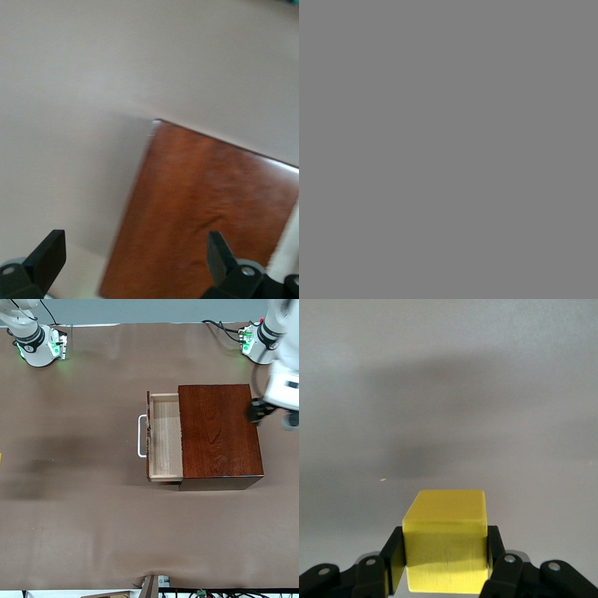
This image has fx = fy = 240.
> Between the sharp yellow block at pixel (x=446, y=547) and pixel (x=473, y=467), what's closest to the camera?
The nearer to the camera, of the sharp yellow block at pixel (x=446, y=547) and pixel (x=473, y=467), is the sharp yellow block at pixel (x=446, y=547).
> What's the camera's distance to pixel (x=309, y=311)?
The picture puts pixel (x=309, y=311) at a depth of 0.306 m.
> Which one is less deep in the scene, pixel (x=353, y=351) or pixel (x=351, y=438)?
Of pixel (x=351, y=438) and pixel (x=353, y=351), the one nearer the lens is pixel (x=353, y=351).
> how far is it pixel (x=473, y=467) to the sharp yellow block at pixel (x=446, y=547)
The Euclidean distance from pixel (x=473, y=467) to the sharp yellow block at pixel (x=446, y=547) measures 0.227 m.
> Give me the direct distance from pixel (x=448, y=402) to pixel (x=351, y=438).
The segment joining pixel (x=448, y=402) and pixel (x=351, y=438) has a length of 0.157 m.
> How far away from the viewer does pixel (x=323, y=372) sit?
Along the camera's viewing axis, pixel (x=323, y=372) is 0.334 m out.
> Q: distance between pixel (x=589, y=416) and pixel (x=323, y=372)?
The Euclidean distance from pixel (x=589, y=416) to pixel (x=323, y=372) measures 0.360 m.
